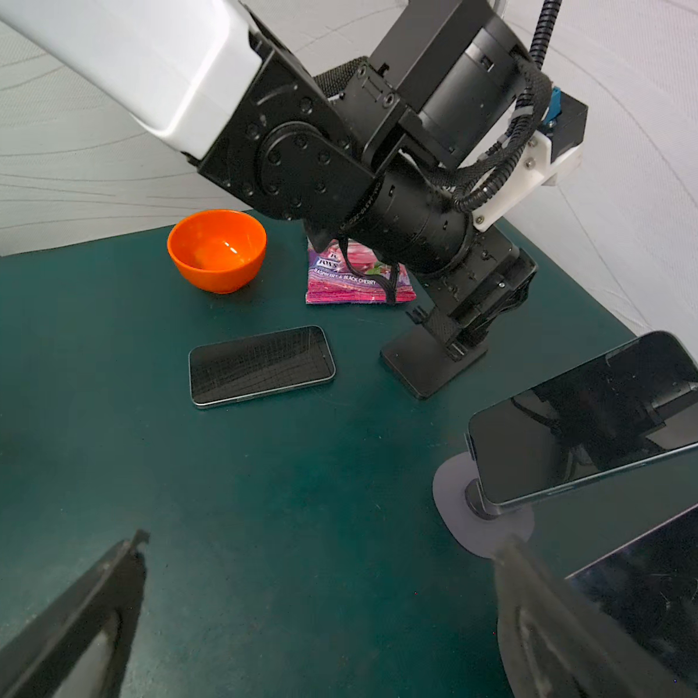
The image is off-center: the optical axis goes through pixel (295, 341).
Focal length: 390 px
**Question:** What are the camera-frame x, y, z coordinates of the purple candy pouch, in centimeters? The axes are x forward, y left, z up.
**Answer:** (48.0, -3.9, 6.6)

